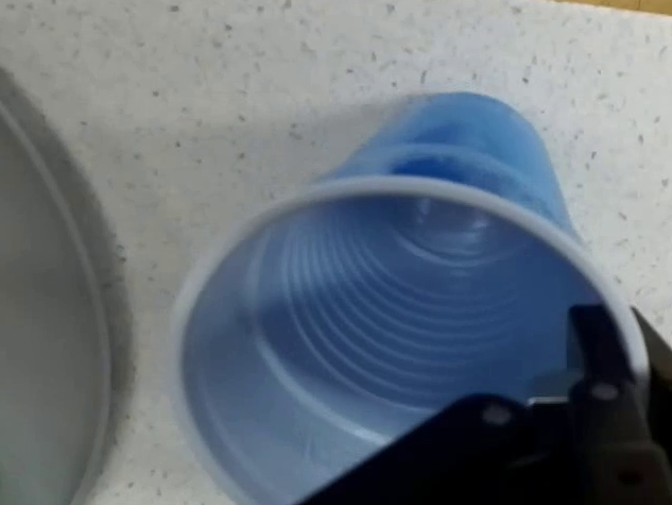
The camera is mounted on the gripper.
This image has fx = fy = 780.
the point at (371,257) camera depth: 23.2 centimeters
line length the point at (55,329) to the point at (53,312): 0.6 centimeters
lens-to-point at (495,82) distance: 24.1 centimeters
